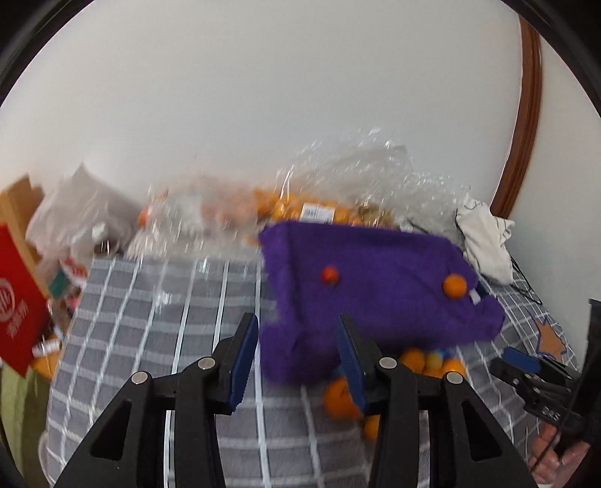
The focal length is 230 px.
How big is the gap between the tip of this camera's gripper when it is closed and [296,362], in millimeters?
77

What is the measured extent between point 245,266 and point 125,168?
1.248 ft

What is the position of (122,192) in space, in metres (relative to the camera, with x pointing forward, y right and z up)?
(0.406, -0.403, 0.157)

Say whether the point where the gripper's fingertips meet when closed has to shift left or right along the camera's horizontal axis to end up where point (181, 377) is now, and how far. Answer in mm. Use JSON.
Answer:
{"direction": "left", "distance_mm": 39}

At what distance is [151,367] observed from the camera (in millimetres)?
176

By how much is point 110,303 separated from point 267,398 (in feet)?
0.718

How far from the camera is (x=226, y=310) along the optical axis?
0.803 feet

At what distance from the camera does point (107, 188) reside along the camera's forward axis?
0.388m

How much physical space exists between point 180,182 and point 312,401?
34.1 centimetres

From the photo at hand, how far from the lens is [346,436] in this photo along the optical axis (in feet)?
0.510

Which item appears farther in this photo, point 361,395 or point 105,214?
point 105,214

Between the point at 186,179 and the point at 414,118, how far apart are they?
47.3cm

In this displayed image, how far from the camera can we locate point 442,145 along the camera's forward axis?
42.9 cm

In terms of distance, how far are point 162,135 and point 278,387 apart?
47.1cm

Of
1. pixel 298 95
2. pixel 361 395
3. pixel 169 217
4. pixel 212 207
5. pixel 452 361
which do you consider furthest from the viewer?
pixel 298 95

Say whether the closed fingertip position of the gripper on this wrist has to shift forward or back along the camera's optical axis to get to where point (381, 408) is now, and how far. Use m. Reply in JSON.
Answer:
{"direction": "back", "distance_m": 0.070}

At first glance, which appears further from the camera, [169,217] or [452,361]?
[169,217]

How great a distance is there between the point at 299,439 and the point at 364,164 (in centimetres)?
45.7

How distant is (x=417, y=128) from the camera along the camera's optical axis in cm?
40.4

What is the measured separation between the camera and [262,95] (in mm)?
341

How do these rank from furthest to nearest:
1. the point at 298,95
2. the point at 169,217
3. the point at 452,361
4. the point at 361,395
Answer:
the point at 298,95 → the point at 169,217 → the point at 452,361 → the point at 361,395

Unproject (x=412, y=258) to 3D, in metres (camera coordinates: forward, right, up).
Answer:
(0.368, 0.201, 0.004)

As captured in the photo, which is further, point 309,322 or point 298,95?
point 298,95

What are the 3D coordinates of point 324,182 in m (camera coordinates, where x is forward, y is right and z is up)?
(0.417, 0.052, 0.147)

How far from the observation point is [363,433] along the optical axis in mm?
158

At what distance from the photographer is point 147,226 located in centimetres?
26.3

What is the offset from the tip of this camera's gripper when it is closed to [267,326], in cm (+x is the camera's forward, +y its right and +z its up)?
(6.6, -2.6, -2.3)
